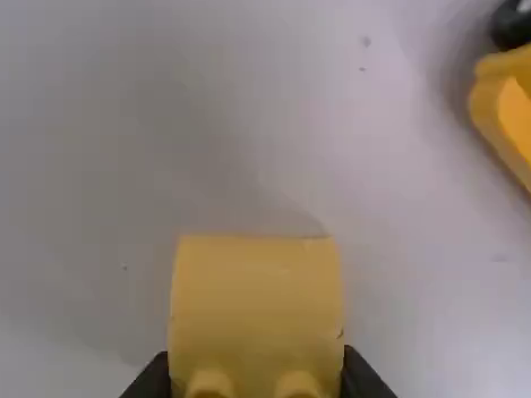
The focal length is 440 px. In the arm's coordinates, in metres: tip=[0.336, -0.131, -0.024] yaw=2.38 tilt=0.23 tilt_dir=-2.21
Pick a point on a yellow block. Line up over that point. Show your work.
Yellow block: at (256, 303)
Spot straight below the gripper: (256, 372)
Offset right in the picture ≈ 0.000 m
Offset up in the picture ≈ 0.023 m
Picture right, in the arm's axes = (cos(yaw), sin(yaw)) = (cos(2.38), sin(2.38)) = (-0.724, 0.690)
Picture up, in the arm's axes = (-sin(yaw), cos(yaw)) = (-0.690, -0.724)
Move = offset right * picture right + offset up * picture up = 0.000 * (-0.724, 0.690) + 0.023 * (-0.690, -0.724) = (-0.016, -0.017) m
Target = tip + move = (0.336, -0.131) + (-0.016, -0.017) = (0.320, -0.148) m
Distance to move = sqrt((-0.016)^2 + (-0.017)^2) = 0.023 m
Lined up already (within 0.02 m)? 0.023 >= 0.02, so no
